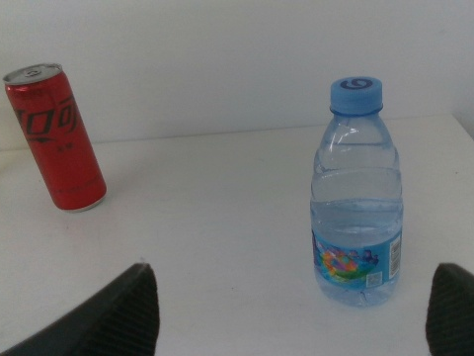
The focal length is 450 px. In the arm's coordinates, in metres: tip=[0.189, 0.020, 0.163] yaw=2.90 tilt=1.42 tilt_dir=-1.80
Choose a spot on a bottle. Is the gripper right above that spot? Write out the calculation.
Bottle: pixel (355, 179)
Where the gripper would land: below the image
Gap right in the image ≈ 0.043 m
Gap up in the image ≈ 0.157 m
Image right, in the arm's axes = (cos(yaw), sin(yaw)) = (cos(2.90), sin(2.90)) = (-0.971, 0.239)
Image up, in the arm's axes = (-sin(yaw), cos(yaw)) = (-0.239, -0.971)
Move = gap right × image right + gap up × image up = 0.043 × (-0.971, 0.239) + 0.157 × (-0.239, -0.971) = (-0.079, -0.142) m
New position = tip + move = (0.189, 0.020) + (-0.079, -0.142) = (0.110, -0.122) m
Length of the move = √((-0.079)² + (-0.142)²) = 0.162 m
Lined up (within 0.02 m)? 0.162 ≥ 0.02, so no
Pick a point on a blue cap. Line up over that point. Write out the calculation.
Blue cap: pixel (355, 90)
Where the gripper would land: below the image
Gap right in the image ≈ 0.042 m
Gap up in the image ≈ 0.157 m
Image right, in the arm's axes = (cos(yaw), sin(yaw)) = (cos(2.90), sin(2.90)) = (-0.971, 0.239)
Image up, in the arm's axes = (-sin(yaw), cos(yaw)) = (-0.239, -0.971)
Move = gap right × image right + gap up × image up = 0.042 × (-0.971, 0.239) + 0.157 × (-0.239, -0.971) = (-0.078, -0.142) m
New position = tip + move = (0.189, 0.020) + (-0.078, -0.142) = (0.111, -0.122) m
Length of the move = √((-0.078)² + (-0.142)²) = 0.162 m
Lined up already (within 0.02 m)? 0.162 ≥ 0.02, so no
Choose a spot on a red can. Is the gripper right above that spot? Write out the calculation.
Red can: pixel (39, 95)
Where the gripper would land: below the image
Gap right in the image ≈ -0.227 m
Gap up in the image ≈ 0.317 m
Image right, in the arm's axes = (cos(yaw), sin(yaw)) = (cos(2.90), sin(2.90)) = (-0.971, 0.239)
Image up, in the arm's axes = (-sin(yaw), cos(yaw)) = (-0.239, -0.971)
Move = gap right × image right + gap up × image up = -0.227 × (-0.971, 0.239) + 0.317 × (-0.239, -0.971) = (0.145, -0.362) m
New position = tip + move = (0.189, 0.020) + (0.145, -0.362) = (0.334, -0.342) m
Length of the move = √(0.145² + (-0.362)²) = 0.390 m
Lined up (within 0.02 m)? 0.390 ≥ 0.02, so no
